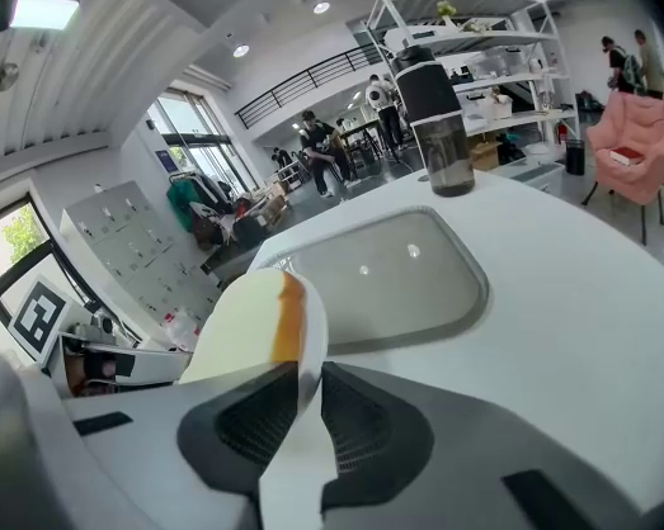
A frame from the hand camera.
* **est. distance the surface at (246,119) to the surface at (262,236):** 514.0 centimeters
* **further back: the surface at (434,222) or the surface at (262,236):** The surface at (262,236)
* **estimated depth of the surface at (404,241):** 26.5 centimeters
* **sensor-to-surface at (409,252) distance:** 24.0 centimeters
